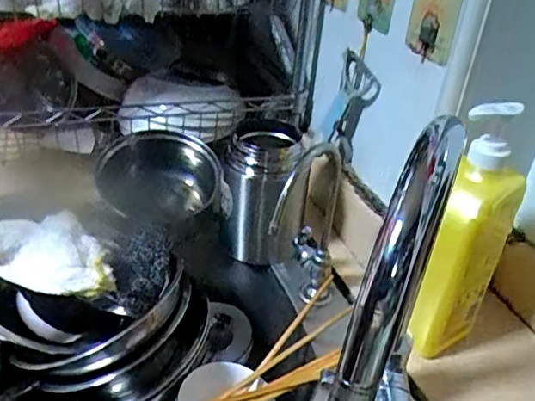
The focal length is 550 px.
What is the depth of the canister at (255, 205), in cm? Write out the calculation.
Endpoints: (276, 132), (239, 261)
Physical size: about 17.4 cm
Apparent size = sqrt((276 - 239)^2 + (261 - 132)^2) = 134 px
Depth = focal length * physical size / apparent size = 550 * 17.4 / 134 = 71.4 cm
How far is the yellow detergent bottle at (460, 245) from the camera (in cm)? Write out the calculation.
Endpoints: (507, 101), (435, 357)
Physical size: about 26.3 cm
Apparent size = sqrt((507 - 435)^2 + (357 - 101)^2) = 266 px
Depth = focal length * physical size / apparent size = 550 * 26.3 / 266 = 54.4 cm
